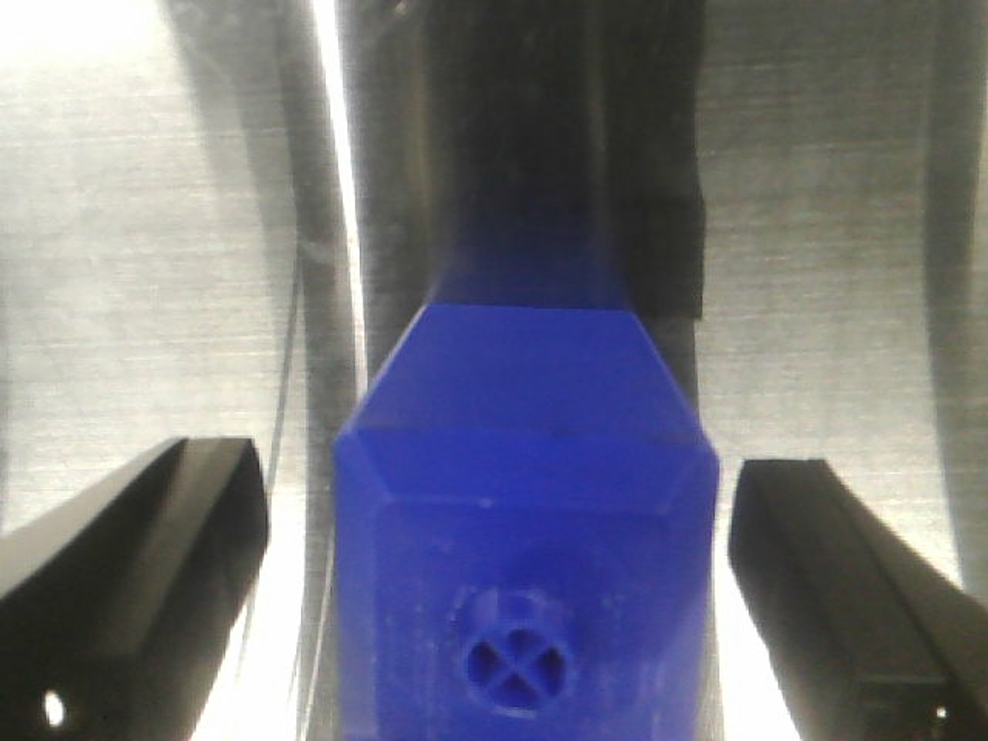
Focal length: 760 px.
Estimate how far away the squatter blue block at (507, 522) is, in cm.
9.2
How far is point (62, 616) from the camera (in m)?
0.076
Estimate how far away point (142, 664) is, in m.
0.077
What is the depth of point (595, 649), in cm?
8.7
